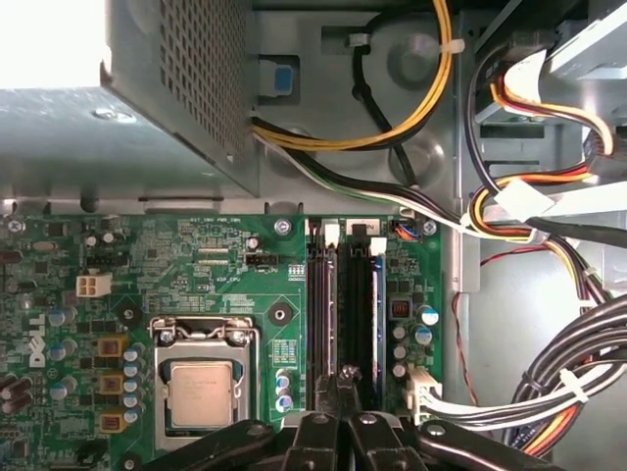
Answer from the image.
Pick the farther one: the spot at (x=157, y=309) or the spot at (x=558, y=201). The spot at (x=157, y=309)
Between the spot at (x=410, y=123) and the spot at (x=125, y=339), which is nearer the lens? The spot at (x=410, y=123)
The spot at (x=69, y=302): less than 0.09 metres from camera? No
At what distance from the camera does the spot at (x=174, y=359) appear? 0.187 metres
